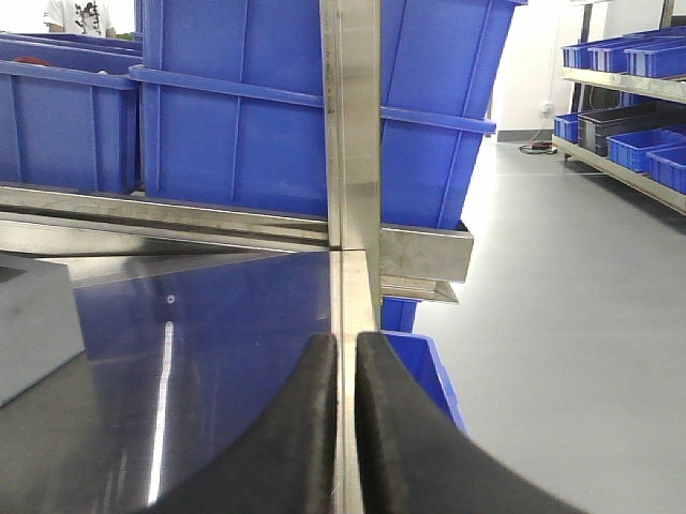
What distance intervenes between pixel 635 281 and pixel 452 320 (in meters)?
0.902

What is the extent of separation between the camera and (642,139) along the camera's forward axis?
11.472 ft

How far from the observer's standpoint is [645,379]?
167.3 centimetres

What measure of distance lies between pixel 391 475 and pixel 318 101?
64.0 cm

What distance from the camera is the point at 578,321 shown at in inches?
79.55

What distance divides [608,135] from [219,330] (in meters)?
3.705

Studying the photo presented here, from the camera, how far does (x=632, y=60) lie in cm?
321.1

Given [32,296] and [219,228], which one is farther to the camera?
[219,228]

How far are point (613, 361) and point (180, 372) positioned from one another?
5.636ft

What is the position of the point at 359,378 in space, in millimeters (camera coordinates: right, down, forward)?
(3, 25, 97)

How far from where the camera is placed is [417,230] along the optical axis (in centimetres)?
71.0

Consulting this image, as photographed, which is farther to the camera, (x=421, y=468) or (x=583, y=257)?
(x=583, y=257)

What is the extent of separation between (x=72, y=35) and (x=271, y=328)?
924 mm

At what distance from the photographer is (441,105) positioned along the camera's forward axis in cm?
69.1

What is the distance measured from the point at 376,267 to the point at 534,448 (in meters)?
1.025

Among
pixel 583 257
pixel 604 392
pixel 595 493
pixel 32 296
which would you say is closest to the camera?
pixel 32 296

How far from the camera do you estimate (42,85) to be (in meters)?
0.674

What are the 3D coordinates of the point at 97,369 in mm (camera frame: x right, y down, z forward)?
(-197, 104, 425)

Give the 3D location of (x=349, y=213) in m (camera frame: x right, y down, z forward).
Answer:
(0.007, -0.032, 0.640)

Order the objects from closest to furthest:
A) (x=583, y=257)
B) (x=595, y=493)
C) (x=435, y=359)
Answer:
(x=435, y=359), (x=595, y=493), (x=583, y=257)

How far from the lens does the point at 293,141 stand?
0.702 m

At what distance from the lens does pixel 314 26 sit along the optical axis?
0.653 m

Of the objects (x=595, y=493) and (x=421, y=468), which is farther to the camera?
(x=595, y=493)
